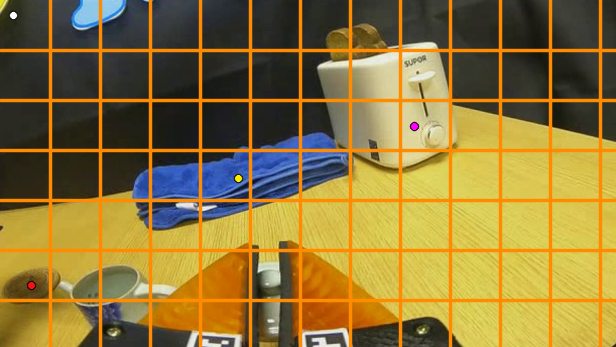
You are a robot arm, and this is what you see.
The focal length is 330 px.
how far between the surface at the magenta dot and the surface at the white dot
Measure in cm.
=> 79.4
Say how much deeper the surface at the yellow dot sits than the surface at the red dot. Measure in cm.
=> 20.7
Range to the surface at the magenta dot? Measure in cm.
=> 38.5
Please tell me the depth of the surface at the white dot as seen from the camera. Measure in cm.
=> 37.9
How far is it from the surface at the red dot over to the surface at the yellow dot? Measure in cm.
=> 33.2
